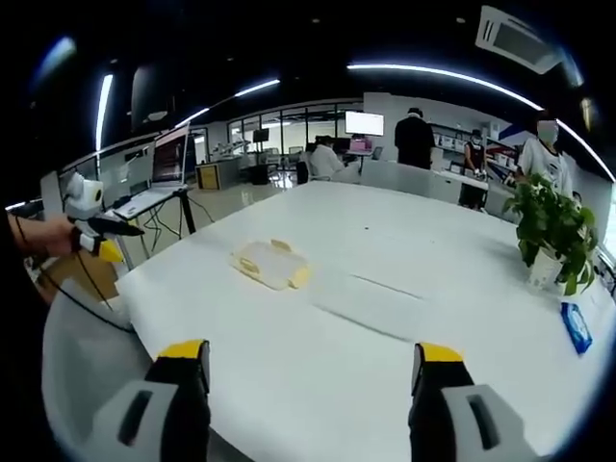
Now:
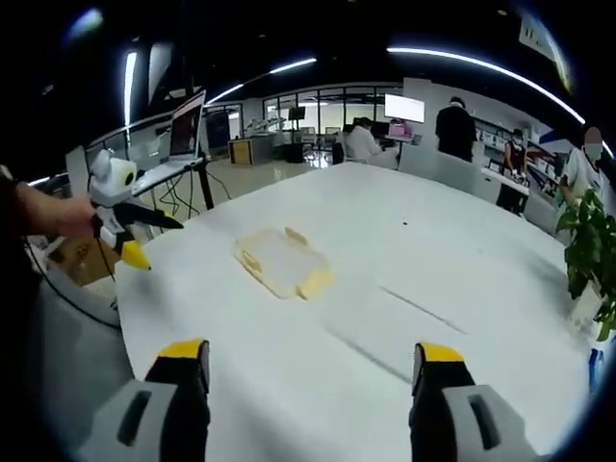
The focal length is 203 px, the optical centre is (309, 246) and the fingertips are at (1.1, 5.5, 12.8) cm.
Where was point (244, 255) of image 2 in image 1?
[242, 262]
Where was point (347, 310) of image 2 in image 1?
[331, 292]
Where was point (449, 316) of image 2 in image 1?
[417, 291]
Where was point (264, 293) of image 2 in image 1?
[261, 288]
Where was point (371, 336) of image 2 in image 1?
[354, 309]
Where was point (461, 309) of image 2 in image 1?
[426, 286]
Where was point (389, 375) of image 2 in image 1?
[373, 333]
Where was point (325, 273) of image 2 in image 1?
[307, 269]
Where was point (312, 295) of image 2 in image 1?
[301, 284]
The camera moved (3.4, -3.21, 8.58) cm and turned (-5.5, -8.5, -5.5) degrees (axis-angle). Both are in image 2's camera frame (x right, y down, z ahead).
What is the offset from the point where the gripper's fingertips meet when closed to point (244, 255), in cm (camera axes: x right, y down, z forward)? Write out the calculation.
Same point in image 1: (242, 262)
Lens distortion: small
With the camera's turn undone = (242, 262) rotated by (5.5, 8.5, 5.5) degrees = (274, 237)
Disparity in x = 274 - 244 = 30 px
Pixels from centre = 274 - 309 = -35 px
Depth = (focal length * move right - pixels from centre * move ahead) / disparity = (203 * 3.4 - (-35) * 8.58) / 30 = (690.2 - (-300.3)) / 30 = 990.5 / 30 = 33.0 cm
Right of the camera ≈ -10.9 cm
Down from the camera ≈ 1.5 cm
Offset = (right, down, depth) - fingertips = (-10.9, 1.5, 33.0) - (1.1, 5.5, 12.8) = (-12.0, -4.0, 20.2) cm
If I closed now, would that point be between the fingertips? no
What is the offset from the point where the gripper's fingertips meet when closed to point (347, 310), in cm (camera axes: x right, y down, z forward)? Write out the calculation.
Same point in image 1: (331, 292)
Lens distortion: small
With the camera's turn undone = (331, 292) rotated by (5.5, 8.5, 5.5) degrees = (358, 276)
Disparity in y = 276 - 310 = -34 px
Pixels from centre = 276 - 246 = 30 px
Depth = (focal length * move down - pixels from centre * move ahead) / disparity = (203 * (-3.21) - 30 * 8.58) / (-34) = (-651.63 - 257.4) / (-34) = -909.03 / (-34) = 26.7 cm
Right of the camera ≈ 5.3 cm
Down from the camera ≈ 8.8 cm
Offset = (right, down, depth) - fingertips = (5.3, 8.8, 26.7) - (1.1, 5.5, 12.8) = (4.2, 3.3, 13.9) cm
If I closed now, would that point be between the fingertips? no
